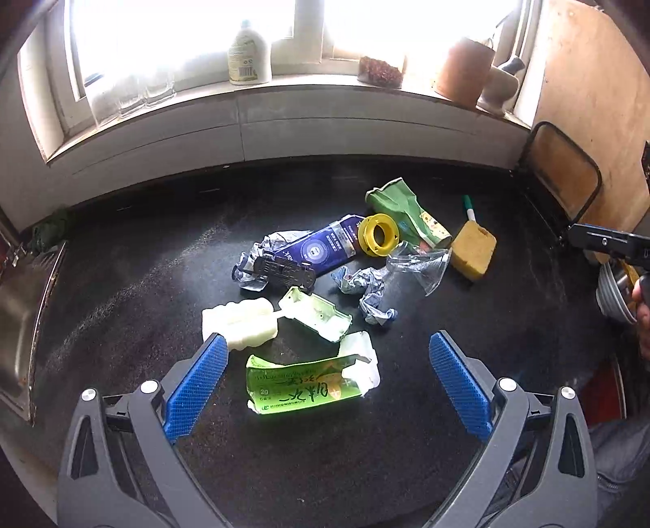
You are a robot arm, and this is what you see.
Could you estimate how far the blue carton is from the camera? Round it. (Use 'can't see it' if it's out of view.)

Around 32 cm.

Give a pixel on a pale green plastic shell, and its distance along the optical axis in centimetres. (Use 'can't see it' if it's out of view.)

(317, 313), 26 cm

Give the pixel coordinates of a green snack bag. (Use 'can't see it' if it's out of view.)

(410, 215)

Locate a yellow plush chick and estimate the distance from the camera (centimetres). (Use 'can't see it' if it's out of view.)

can't see it

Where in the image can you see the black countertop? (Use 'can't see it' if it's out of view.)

(508, 325)

